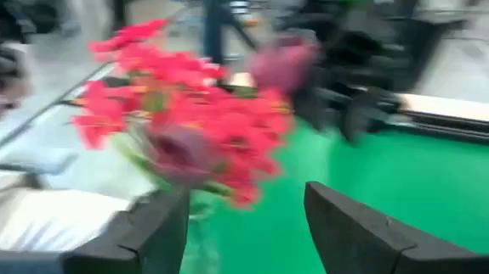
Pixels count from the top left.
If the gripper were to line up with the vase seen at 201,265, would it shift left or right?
I'm going with left.
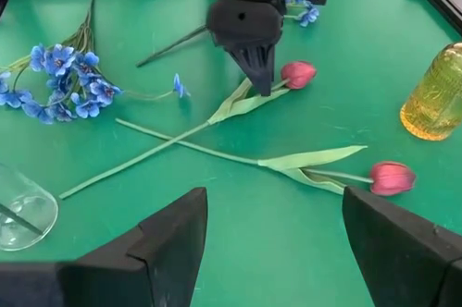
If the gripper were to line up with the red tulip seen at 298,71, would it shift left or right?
I'm going with right.
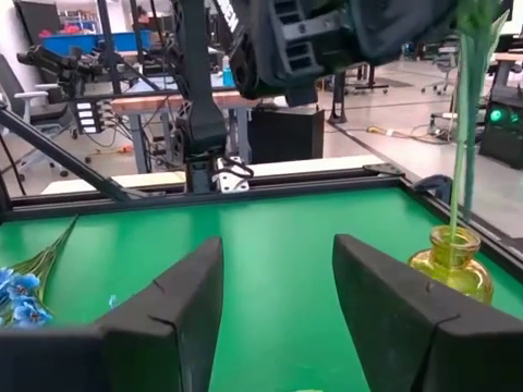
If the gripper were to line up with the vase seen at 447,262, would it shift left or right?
I'm going with right.
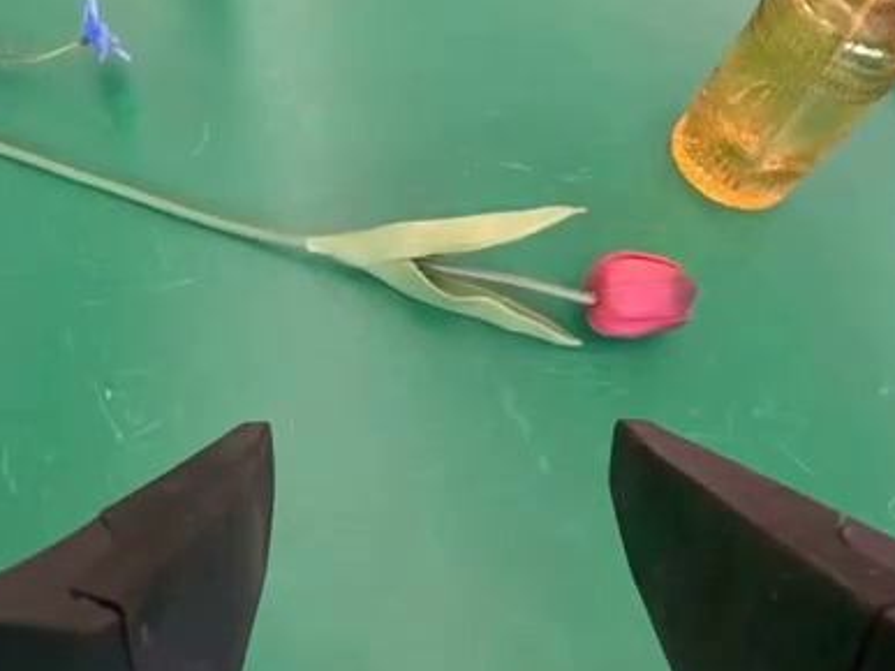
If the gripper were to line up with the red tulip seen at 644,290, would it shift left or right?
I'm going with right.
